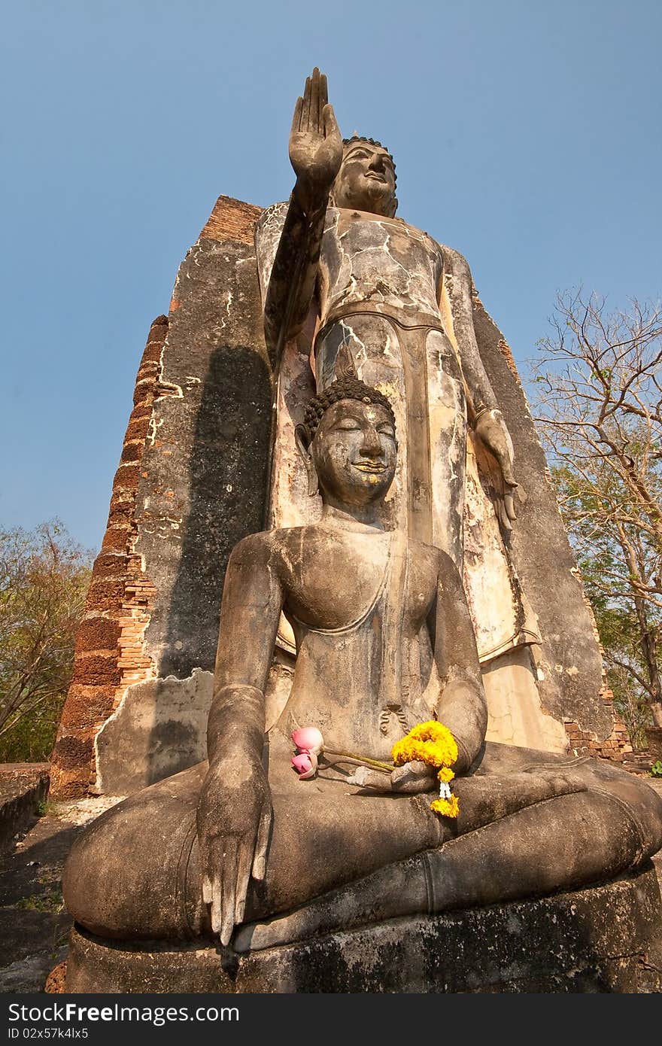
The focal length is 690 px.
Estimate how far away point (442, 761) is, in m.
2.05
